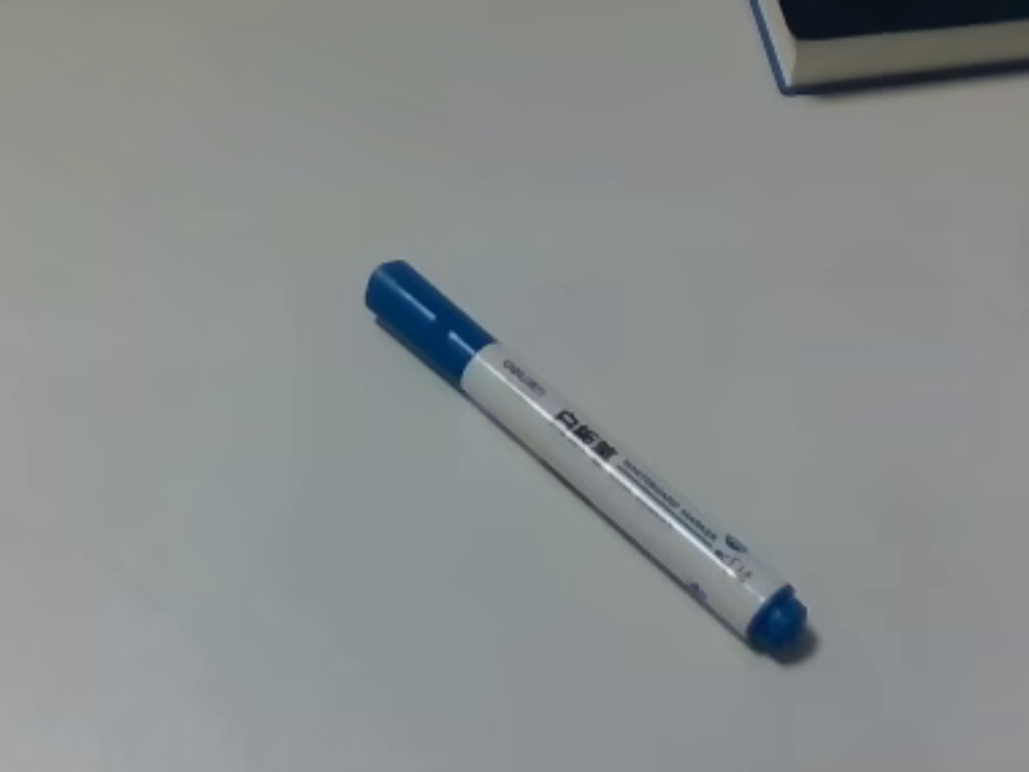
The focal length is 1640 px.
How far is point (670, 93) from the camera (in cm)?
46.6
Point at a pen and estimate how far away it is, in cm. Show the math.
Position in the image: (651, 513)
Endpoints: (375, 271), (802, 643)
Size in pixels = √((802 − 375)² + (643 − 271)²) = 566 px
Physical size ≈ 14.0 cm
Distance = focal length × physical size / size in pixels = 1640 × 14.0 / 566 = 40.6 cm
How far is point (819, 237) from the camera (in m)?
0.440
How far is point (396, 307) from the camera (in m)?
0.410
